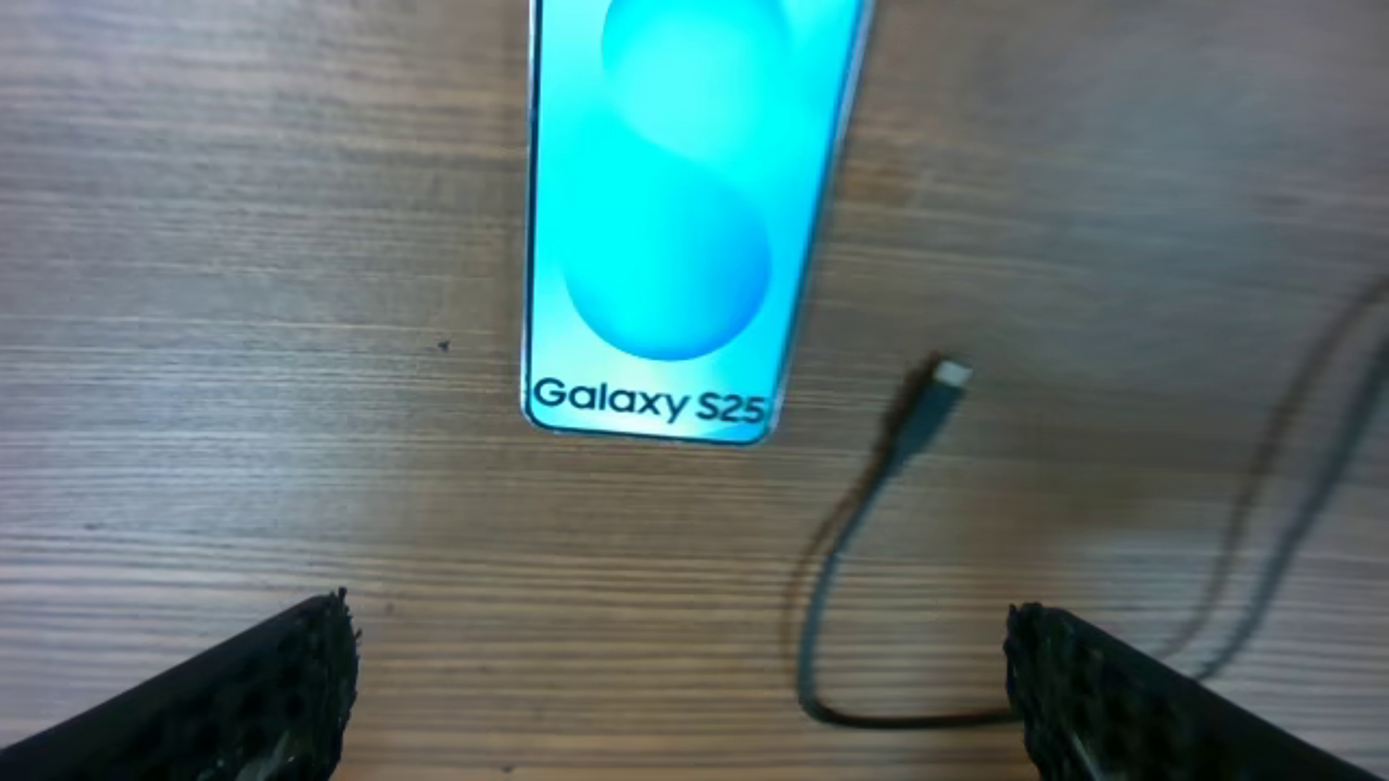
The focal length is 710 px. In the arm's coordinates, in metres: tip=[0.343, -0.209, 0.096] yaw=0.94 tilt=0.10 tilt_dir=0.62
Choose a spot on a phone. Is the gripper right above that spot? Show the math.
Phone: at (691, 90)
Going straight down, the gripper lands at: (657, 342)
Gap right in the image ≈ 0.007 m
Gap up in the image ≈ 0.061 m
Image right, in the arm's axes = (cos(yaw), sin(yaw)) = (cos(0.94), sin(0.94)) = (0.590, 0.808)
Image up, in the arm's axes = (-sin(yaw), cos(yaw)) = (-0.808, 0.590)
Move = gap right × image right + gap up × image up = 0.007 × (0.590, 0.808) + 0.061 × (-0.808, 0.590) = (-0.045, 0.042) m
Target = tip + move = (0.343, -0.209) + (-0.045, 0.042) = (0.298, -0.167) m
Length of the move = √((-0.045)² + 0.042²) = 0.062 m
Lined up (within 0.02 m)? 0.062 ≥ 0.02, so no
